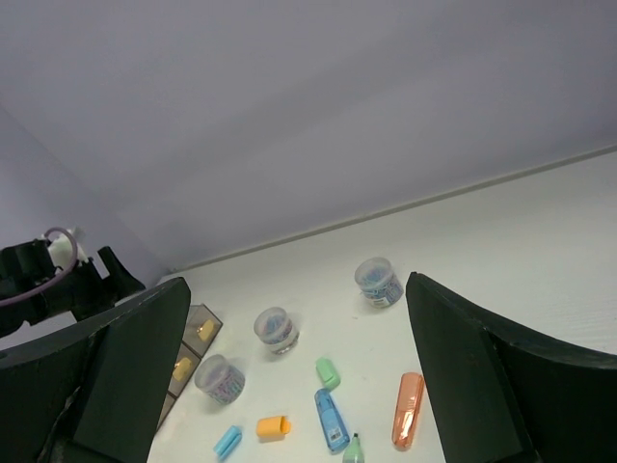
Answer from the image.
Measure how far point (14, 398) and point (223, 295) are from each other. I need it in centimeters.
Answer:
79 centimetres
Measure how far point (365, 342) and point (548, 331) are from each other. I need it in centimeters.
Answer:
23 centimetres
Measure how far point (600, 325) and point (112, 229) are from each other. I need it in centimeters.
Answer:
102 centimetres
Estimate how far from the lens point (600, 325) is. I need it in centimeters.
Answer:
40 centimetres
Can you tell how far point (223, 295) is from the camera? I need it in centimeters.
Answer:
83 centimetres
